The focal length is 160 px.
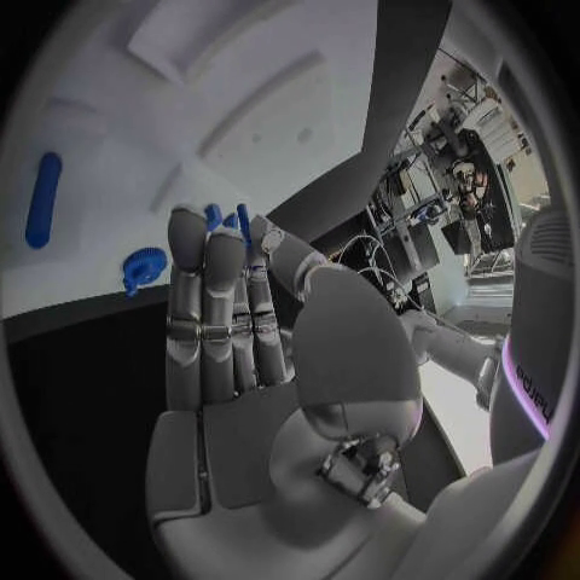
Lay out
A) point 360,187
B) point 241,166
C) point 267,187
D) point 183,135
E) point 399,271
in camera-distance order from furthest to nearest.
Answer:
1. point 399,271
2. point 360,187
3. point 267,187
4. point 241,166
5. point 183,135

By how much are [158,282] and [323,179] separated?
1.124 feet

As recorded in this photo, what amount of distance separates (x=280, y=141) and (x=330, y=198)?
247 millimetres

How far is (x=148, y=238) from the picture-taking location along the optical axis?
149 mm

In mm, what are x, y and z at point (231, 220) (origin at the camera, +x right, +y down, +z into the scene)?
(-71, -73, 201)

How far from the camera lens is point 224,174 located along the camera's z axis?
5.65 inches

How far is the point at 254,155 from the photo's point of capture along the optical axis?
0.140 meters

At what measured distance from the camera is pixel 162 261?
185 mm

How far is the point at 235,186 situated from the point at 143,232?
11.4 centimetres

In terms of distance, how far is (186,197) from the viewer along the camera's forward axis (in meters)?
0.139

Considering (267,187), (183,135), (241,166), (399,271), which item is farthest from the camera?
(399,271)

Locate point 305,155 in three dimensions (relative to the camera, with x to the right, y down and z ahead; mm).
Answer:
(24, -133, 174)

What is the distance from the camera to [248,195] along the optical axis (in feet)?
0.653

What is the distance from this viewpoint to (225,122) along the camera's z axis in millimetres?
94

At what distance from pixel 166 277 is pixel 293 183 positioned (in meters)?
0.267

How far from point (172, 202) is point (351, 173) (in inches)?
11.85

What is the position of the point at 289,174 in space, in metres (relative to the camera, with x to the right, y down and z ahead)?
(0.005, -0.125, 0.201)

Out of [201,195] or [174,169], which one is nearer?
[174,169]

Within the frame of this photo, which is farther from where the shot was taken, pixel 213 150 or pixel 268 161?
pixel 268 161

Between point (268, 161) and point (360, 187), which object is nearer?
point (268, 161)

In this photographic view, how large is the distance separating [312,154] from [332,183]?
0.124m

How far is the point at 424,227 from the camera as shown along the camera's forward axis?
40.57 inches

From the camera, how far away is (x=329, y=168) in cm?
22.9
